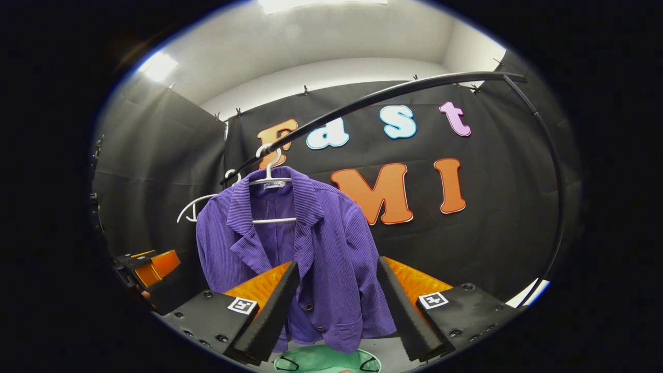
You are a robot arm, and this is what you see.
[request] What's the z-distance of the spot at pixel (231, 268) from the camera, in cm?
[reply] roughly 29.2 cm
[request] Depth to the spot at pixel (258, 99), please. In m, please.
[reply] roughly 1.489 m
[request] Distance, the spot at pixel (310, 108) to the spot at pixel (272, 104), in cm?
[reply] roughly 34.8 cm
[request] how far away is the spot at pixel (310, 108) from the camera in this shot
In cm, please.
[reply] roughly 94.2 cm
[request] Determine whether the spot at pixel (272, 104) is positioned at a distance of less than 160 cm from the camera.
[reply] yes
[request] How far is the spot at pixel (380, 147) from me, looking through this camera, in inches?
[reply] roughly 31.9 in
